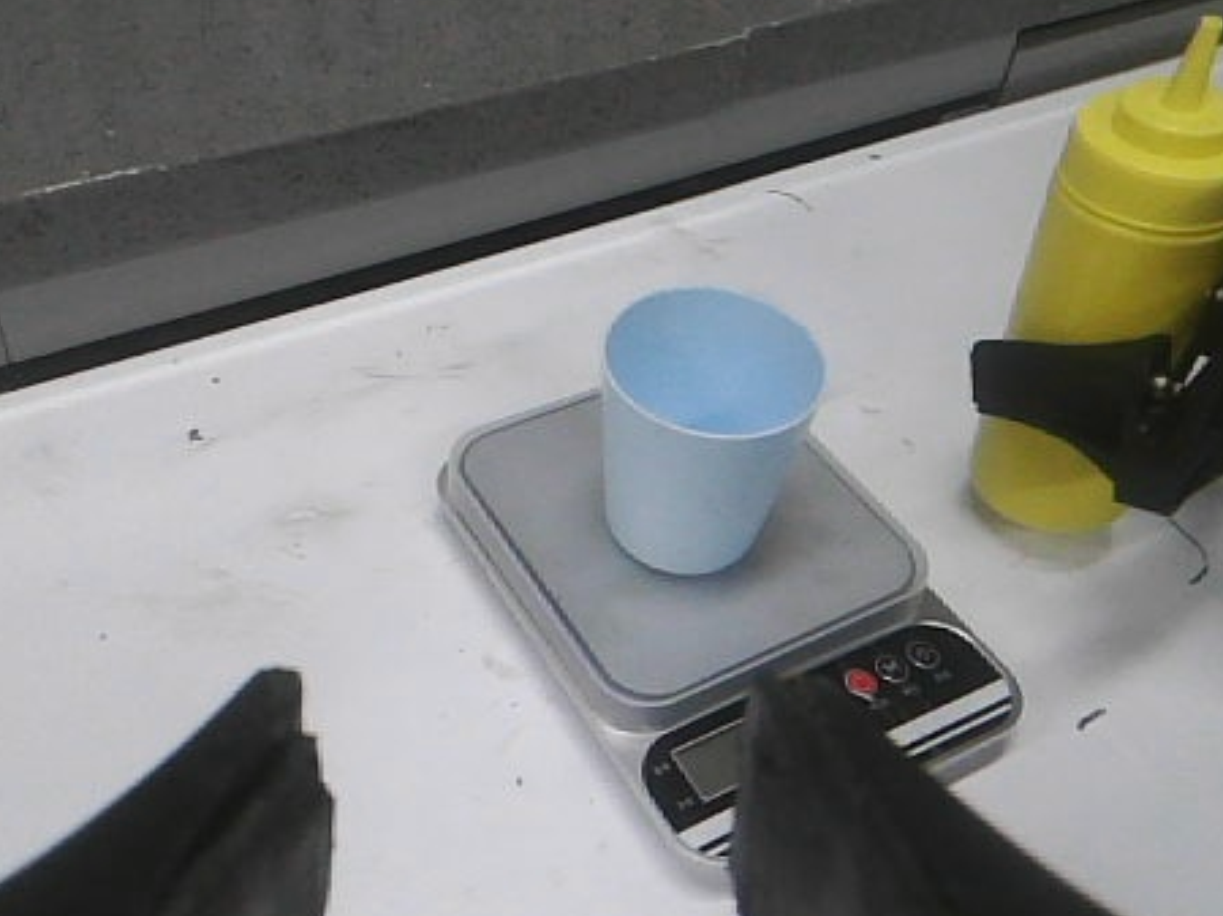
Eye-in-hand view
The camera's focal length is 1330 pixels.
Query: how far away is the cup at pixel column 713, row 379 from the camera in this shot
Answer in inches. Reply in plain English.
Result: The camera sees the cup at pixel column 713, row 379 at a depth of 18.9 inches.
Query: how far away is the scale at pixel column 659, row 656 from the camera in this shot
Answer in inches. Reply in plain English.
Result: The camera sees the scale at pixel column 659, row 656 at a depth of 17.9 inches.
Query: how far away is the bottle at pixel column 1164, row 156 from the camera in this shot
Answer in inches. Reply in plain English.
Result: The camera sees the bottle at pixel column 1164, row 156 at a depth of 16.8 inches.
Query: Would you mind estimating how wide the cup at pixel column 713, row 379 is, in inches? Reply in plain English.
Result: Width-wise, the cup at pixel column 713, row 379 comes in at 2.6 inches.
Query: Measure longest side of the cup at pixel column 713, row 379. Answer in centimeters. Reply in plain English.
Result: From one end to the other, the cup at pixel column 713, row 379 is roughly 9.9 centimeters.
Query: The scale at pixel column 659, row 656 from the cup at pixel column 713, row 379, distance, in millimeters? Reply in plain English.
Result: Measured point to point, the scale at pixel column 659, row 656 and the cup at pixel column 713, row 379 are 102 millimeters apart.
